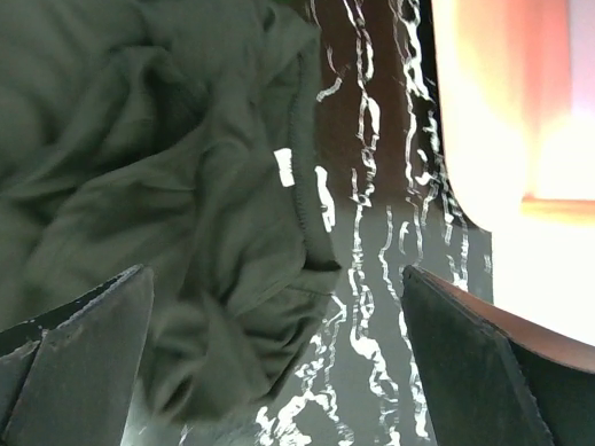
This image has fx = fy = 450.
Query: Pixel [20, 56] and pixel [516, 283]: which of them is farther from the lens?
Result: Pixel [516, 283].
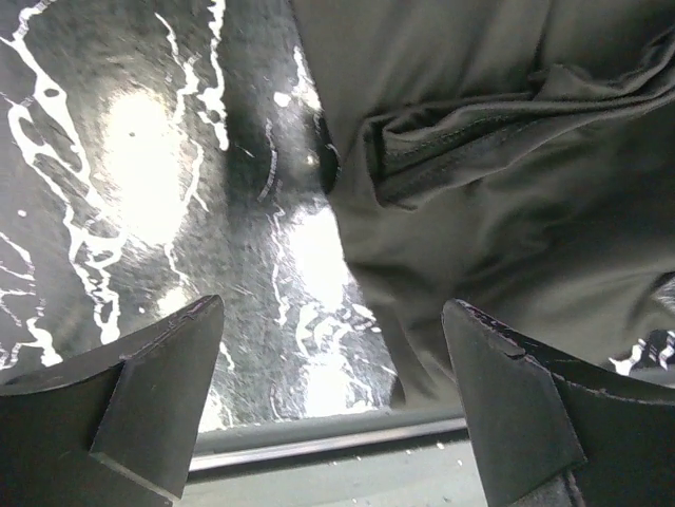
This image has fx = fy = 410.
Query: Pixel [479, 66] and pixel [441, 266]: which of them is farther from the lens?
Result: Pixel [441, 266].
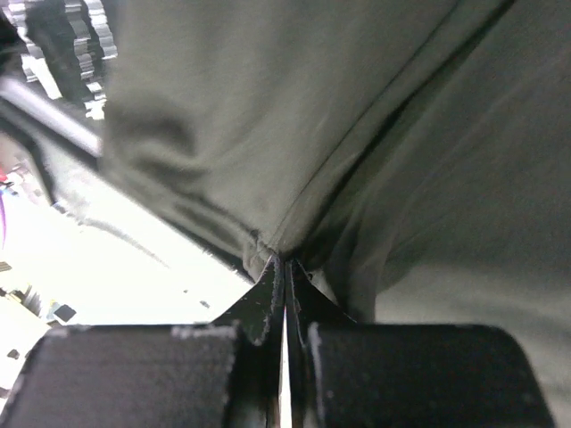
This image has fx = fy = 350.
Query: Pixel [49, 243] and pixel [34, 354]: which of them is farther from the lens?
Result: Pixel [49, 243].
